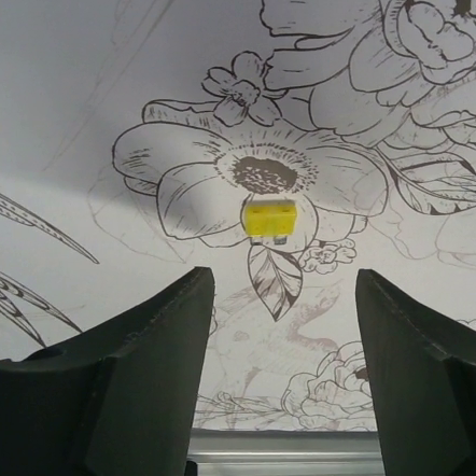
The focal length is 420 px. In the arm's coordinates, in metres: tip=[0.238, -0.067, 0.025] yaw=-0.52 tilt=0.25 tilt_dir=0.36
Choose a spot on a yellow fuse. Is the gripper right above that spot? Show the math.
Yellow fuse: pixel (270, 219)
Spot straight below the gripper: (262, 238)
Gap right in the picture ≈ 0.003 m
Gap up in the picture ≈ 0.010 m
Picture right, in the arm's axes = (cos(yaw), sin(yaw)) = (cos(-0.52), sin(-0.52)) = (0.868, -0.497)
Picture up, in the arm's axes = (-sin(yaw), cos(yaw)) = (0.497, 0.868)
Move = gap right · picture right + gap up · picture up = 0.003 · (0.868, -0.497) + 0.010 · (0.497, 0.868) = (0.008, 0.007) m
Goal = tip + move = (0.238, -0.067) + (0.008, 0.007) = (0.246, -0.060) m
Distance to move = √(0.008² + 0.007²) = 0.011 m
Lined up (within 0.02 m)? 0.011 < 0.02, so yes
